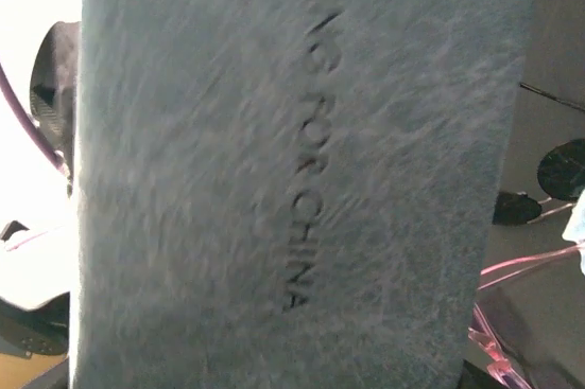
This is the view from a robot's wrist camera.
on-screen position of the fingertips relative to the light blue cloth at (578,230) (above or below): Below
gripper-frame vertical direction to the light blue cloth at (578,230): Down
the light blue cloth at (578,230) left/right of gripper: Right
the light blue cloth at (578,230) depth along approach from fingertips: 19.0 cm
